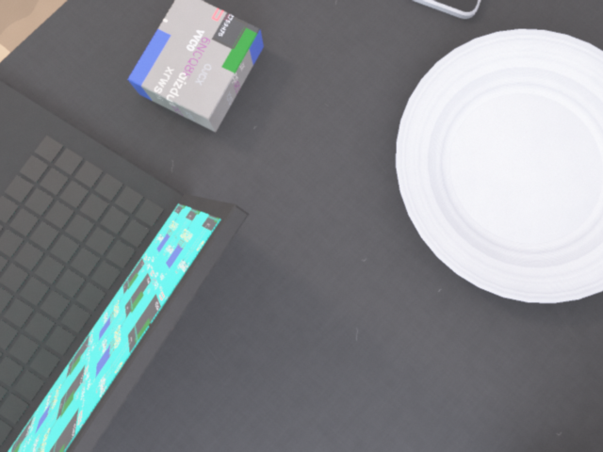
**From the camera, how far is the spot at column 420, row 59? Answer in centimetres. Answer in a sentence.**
The spot at column 420, row 59 is at a depth of 43.8 cm.

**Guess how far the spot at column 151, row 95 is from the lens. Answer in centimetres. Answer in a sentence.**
The depth at the spot at column 151, row 95 is 42.0 cm.

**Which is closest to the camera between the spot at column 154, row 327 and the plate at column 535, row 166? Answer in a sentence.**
Between the spot at column 154, row 327 and the plate at column 535, row 166, the one closer to the camera is the spot at column 154, row 327.

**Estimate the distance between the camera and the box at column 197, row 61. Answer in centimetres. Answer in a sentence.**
In this image, the depth of the box at column 197, row 61 is roughly 40.9 cm.

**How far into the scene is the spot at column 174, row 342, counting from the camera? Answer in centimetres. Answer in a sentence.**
From the lens, the spot at column 174, row 342 is about 40.7 cm away.

